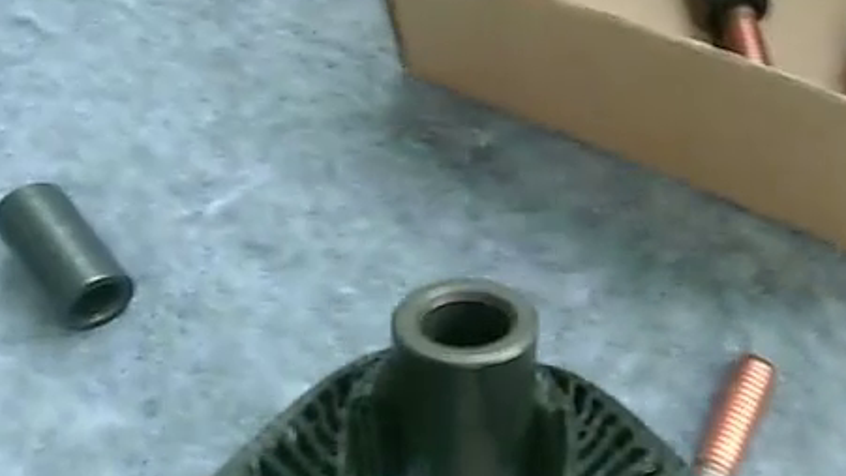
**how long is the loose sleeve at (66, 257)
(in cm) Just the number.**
3.8

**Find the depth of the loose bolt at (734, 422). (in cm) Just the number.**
17.7

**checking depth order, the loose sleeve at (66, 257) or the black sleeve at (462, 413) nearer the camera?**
black sleeve

